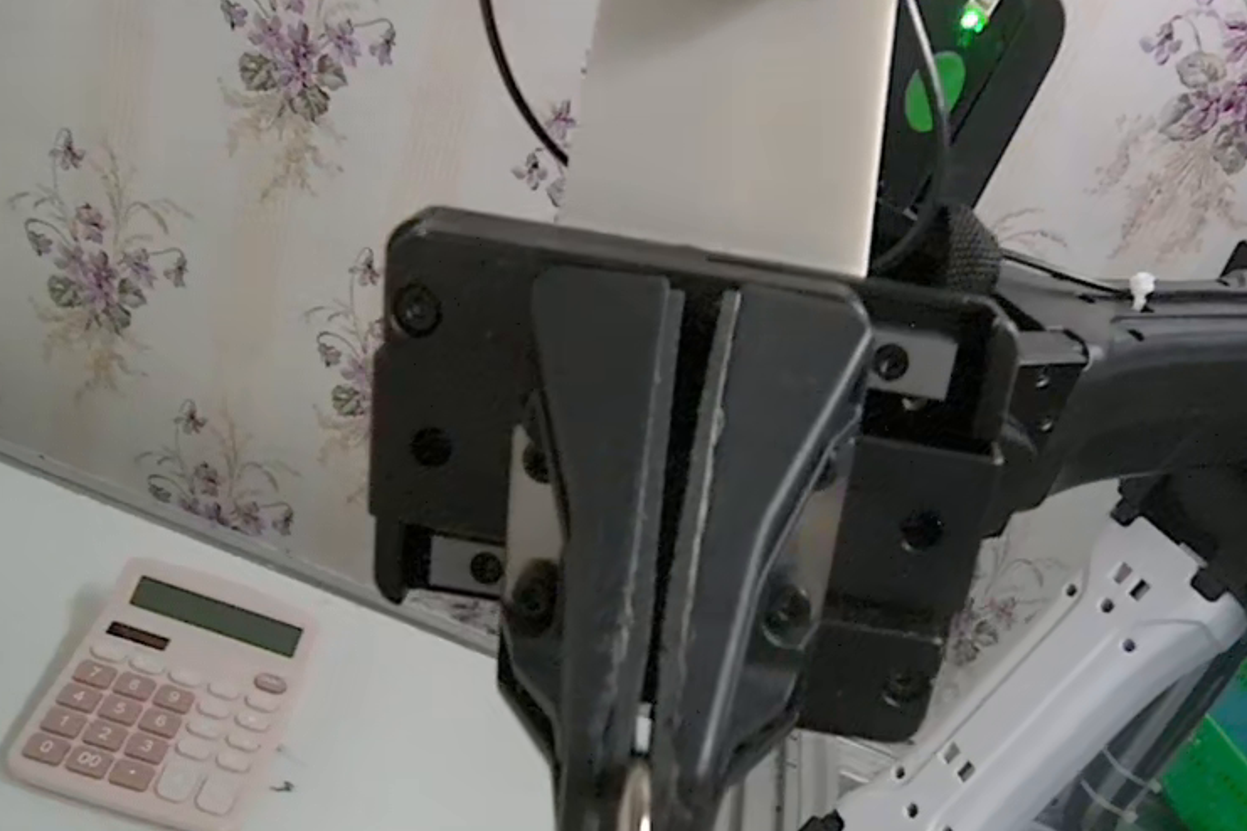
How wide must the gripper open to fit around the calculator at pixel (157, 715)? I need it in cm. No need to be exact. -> My estimate is 12 centimetres.
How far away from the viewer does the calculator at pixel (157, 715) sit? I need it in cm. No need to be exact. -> Maybe 61 centimetres.
